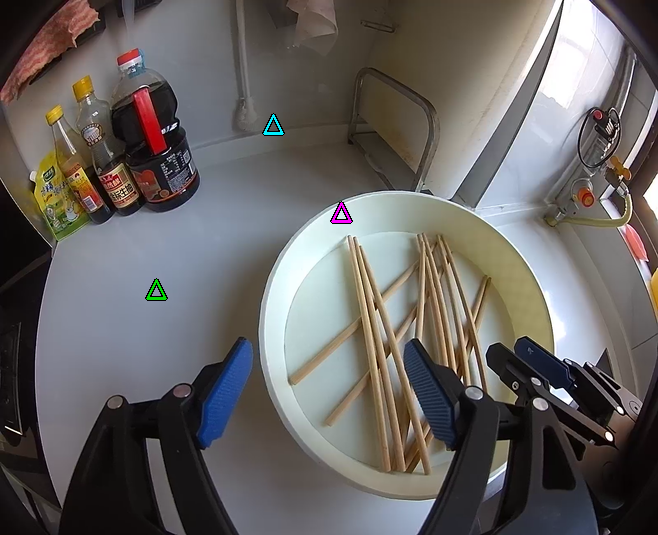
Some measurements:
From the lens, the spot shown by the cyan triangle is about 37 centimetres away.
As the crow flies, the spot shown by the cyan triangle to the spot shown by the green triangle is 32 centimetres.
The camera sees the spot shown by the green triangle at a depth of 27 centimetres.
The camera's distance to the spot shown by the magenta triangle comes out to 24 centimetres.
